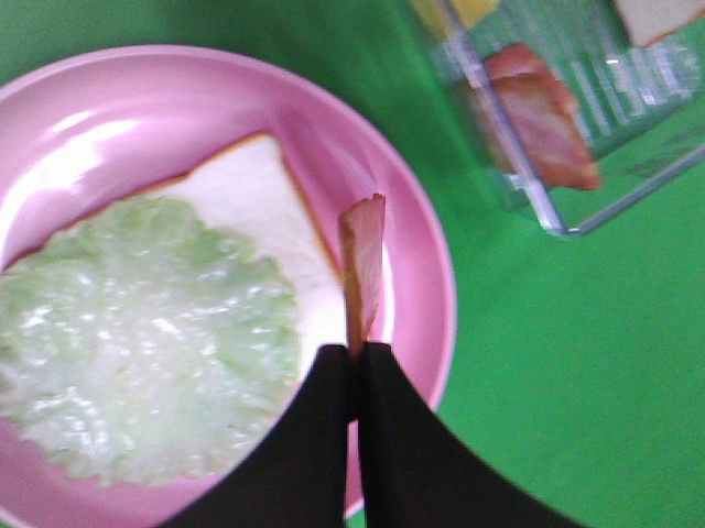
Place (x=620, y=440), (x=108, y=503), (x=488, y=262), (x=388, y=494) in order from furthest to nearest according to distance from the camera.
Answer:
(x=620, y=440)
(x=488, y=262)
(x=108, y=503)
(x=388, y=494)

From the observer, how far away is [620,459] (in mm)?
298

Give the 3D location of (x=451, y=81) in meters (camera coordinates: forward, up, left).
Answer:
(0.250, 0.073, -0.046)

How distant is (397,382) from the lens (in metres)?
0.10

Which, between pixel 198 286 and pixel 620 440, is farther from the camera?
pixel 620 440

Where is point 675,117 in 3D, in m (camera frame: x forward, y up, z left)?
(0.281, 0.063, -0.166)

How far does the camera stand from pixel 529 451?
0.28 meters

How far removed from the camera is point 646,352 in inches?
11.56

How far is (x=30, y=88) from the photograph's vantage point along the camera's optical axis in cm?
18.6

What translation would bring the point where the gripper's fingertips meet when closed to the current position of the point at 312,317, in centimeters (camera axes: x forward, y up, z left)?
(10.5, 0.0, 1.6)

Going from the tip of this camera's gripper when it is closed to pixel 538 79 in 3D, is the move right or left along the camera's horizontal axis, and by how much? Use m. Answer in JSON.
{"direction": "right", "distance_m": 0.061}

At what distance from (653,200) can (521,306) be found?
0.09 m

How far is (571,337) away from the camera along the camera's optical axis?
0.927ft

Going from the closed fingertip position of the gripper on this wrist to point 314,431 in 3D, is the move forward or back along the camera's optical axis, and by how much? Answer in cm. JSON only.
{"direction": "back", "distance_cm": 3.9}

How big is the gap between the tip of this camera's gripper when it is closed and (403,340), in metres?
0.13

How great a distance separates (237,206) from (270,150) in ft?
0.09

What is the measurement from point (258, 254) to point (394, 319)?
0.07 meters

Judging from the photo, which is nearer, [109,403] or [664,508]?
[109,403]

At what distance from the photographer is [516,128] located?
21.0 cm

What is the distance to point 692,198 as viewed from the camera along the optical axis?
290mm

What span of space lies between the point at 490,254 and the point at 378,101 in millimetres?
92

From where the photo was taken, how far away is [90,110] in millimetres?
206

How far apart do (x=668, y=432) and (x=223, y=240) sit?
0.27 m

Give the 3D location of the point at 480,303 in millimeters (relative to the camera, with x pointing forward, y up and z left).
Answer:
(269, -31, -65)

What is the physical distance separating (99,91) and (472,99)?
15.3 centimetres

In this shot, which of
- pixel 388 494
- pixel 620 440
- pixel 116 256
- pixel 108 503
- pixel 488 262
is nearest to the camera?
pixel 388 494
